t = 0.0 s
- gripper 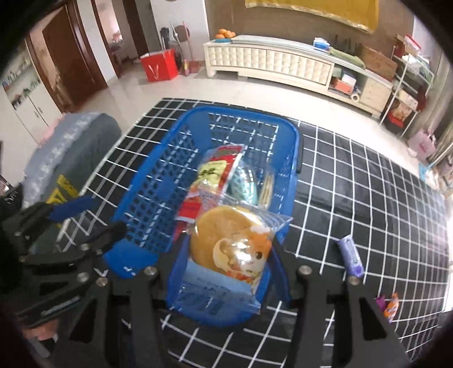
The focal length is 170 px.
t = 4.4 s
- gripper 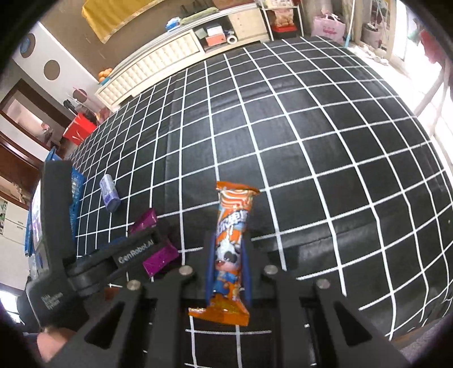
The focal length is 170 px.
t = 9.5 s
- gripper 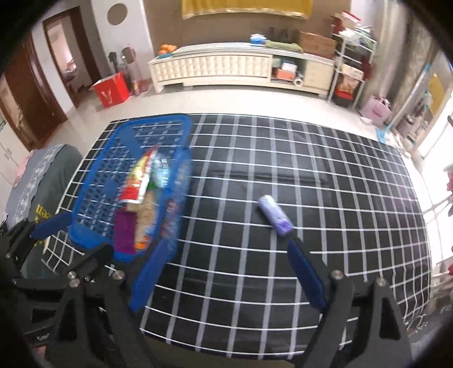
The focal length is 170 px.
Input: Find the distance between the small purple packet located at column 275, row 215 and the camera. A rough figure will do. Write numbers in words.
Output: Two hundred ninety-six millimetres
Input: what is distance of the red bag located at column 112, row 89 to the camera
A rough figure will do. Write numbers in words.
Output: One thousand three hundred thirty-three millimetres
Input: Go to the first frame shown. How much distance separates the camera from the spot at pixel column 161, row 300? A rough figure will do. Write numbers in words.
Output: Fifty-nine millimetres
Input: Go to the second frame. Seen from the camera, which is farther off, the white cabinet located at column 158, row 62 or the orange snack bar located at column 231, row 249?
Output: The white cabinet
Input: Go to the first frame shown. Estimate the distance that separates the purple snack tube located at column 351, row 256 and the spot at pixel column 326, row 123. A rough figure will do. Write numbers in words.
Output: One thousand one hundred forty millimetres
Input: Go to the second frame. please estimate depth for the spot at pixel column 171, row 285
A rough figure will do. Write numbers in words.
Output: Sixty-five millimetres
